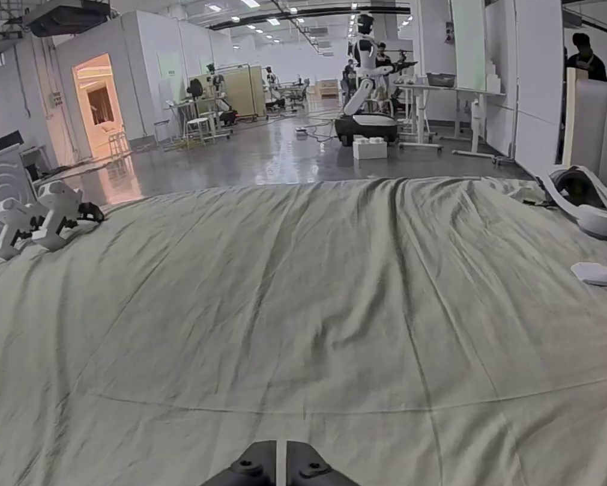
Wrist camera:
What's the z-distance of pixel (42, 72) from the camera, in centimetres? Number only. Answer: 512.6
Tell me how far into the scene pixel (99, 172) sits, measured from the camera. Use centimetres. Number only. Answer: 502.5
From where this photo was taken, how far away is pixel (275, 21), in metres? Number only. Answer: 6.046
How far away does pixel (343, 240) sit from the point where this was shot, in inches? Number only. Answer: 24.1
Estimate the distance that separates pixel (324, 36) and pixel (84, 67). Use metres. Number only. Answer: 4.876
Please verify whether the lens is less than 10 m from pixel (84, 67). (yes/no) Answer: Yes.
